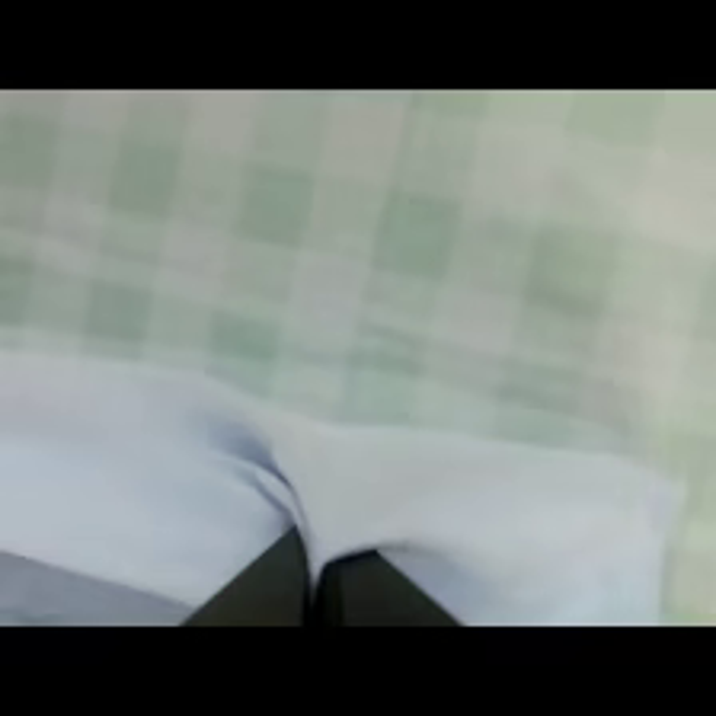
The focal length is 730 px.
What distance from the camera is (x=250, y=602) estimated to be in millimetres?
140

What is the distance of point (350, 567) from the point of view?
0.16m
